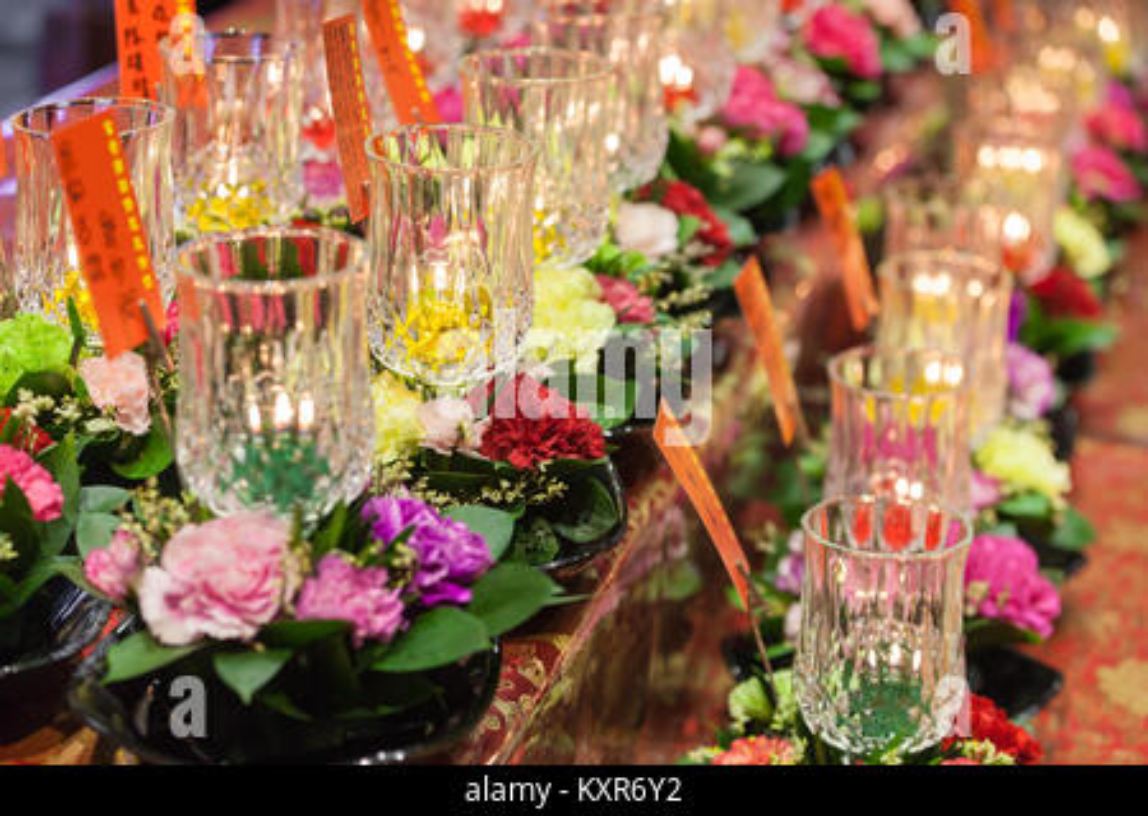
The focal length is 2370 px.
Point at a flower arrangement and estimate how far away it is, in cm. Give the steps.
Position in the image: (309, 608)
Endpoints: (95, 587), (554, 592)
Size in the image = √((554 - 95)² + (592 - 587)²) = 459 px
Real size ≈ 19.2 cm
Distance from the camera = focal length × real size / size in the image = 2370 × 19.2 / 459 = 99.1 cm
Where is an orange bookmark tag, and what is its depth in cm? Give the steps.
Position in the image: (108, 230)
Endpoints: (82, 121), (133, 348)
Size in the image = √((133 - 82)² + (348 - 121)²) = 233 px
Real size ≈ 10.4 cm
Distance from the camera = focal length × real size / size in the image = 2370 × 10.4 / 233 = 105.8 cm
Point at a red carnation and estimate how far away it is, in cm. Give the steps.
Position in the image: (998, 733)
Endpoints: (970, 712), (1039, 758)
Size in the image = √((1039 - 970)² + (758 - 712)²) = 83 px
Real size ≈ 4.3 cm
Distance from the camera = focal length × real size / size in the image = 2370 × 4.3 / 83 = 122.8 cm
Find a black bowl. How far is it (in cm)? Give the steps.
Position in the image: (274, 730)
Endpoints: (85, 720), (478, 720)
Size in the image = 478 - 85 = 393 px
Real size ≈ 16.5 cm
Distance from the camera = focal length × real size / size in the image = 2370 × 16.5 / 393 = 99.5 cm
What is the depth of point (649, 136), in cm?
148.4
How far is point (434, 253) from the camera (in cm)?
115.9
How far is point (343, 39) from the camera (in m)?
1.278
